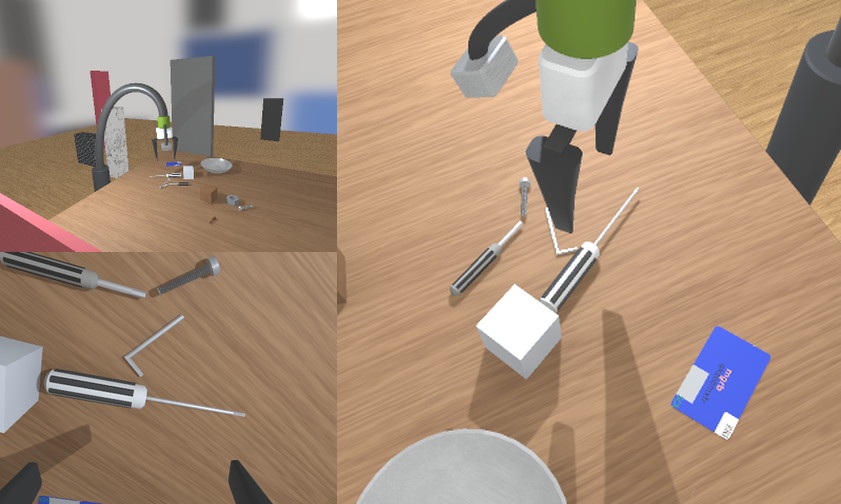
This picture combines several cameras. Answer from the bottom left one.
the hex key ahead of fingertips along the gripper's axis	10 centimetres.
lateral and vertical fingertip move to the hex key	Right 0 centimetres, up 3 centimetres.
